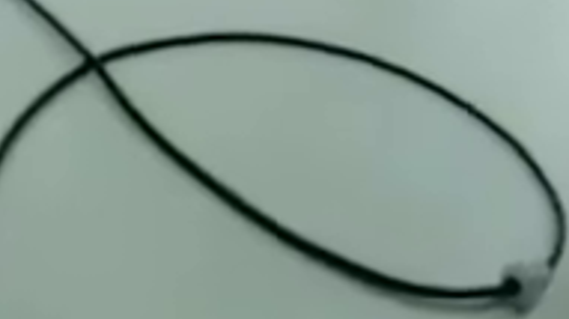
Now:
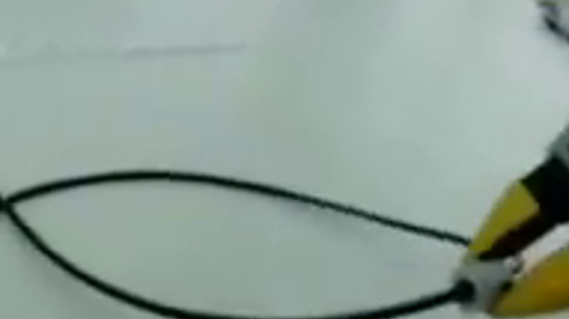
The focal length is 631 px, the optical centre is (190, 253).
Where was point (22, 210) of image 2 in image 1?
[113, 70]
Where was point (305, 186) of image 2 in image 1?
[399, 70]
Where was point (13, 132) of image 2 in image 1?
out of view
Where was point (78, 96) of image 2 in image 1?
out of view
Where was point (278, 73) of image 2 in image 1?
out of view
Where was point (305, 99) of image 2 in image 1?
out of view
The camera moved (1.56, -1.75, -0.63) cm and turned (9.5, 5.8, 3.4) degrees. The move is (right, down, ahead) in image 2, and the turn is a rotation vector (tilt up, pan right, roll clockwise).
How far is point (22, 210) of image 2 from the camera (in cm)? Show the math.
Same point in image 1: (113, 70)
Lens distortion: too large to triangulate
Estimated depth ≈ 39.2 cm
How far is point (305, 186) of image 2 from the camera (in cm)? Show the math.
Same point in image 1: (399, 70)
Lens distortion: too large to triangulate
Estimated depth ≈ 48.1 cm
